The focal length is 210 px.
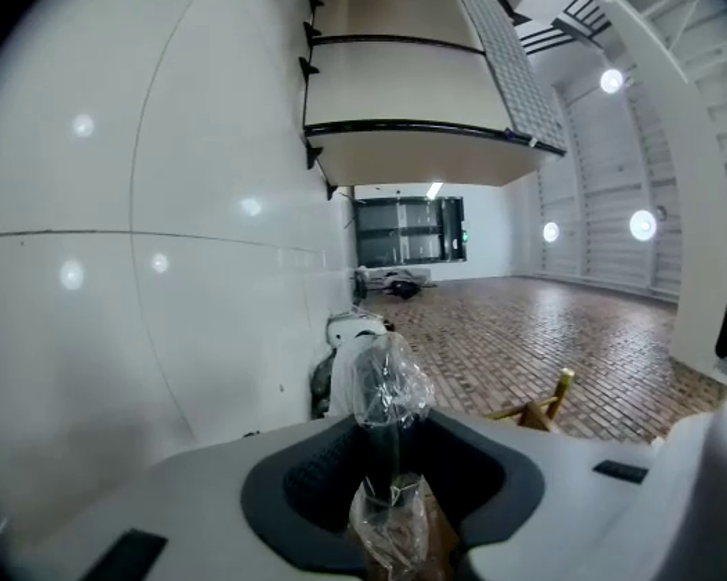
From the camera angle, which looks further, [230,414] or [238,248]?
[238,248]

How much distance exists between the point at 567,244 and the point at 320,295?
6.58 meters

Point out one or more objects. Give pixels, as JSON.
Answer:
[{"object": "slipper", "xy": [384, 401]}]

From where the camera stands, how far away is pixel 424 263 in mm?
5686

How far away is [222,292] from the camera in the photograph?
0.42m

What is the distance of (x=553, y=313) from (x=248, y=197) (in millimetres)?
2971

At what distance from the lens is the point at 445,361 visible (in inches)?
51.58

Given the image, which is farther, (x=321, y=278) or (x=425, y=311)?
(x=425, y=311)

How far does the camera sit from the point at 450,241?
5538mm

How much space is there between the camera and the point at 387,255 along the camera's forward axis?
226.13 inches

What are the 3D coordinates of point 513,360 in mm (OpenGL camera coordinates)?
(1014, -470, -1164)

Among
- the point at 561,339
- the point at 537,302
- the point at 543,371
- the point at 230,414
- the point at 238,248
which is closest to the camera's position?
the point at 230,414

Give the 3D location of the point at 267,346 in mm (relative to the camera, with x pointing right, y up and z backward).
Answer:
(-286, -162, -588)

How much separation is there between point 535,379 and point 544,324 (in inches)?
45.28

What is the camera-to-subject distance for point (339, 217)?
8.839 feet

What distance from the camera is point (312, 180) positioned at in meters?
1.33

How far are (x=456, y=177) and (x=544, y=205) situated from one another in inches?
225.99

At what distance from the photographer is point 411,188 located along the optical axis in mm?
5182
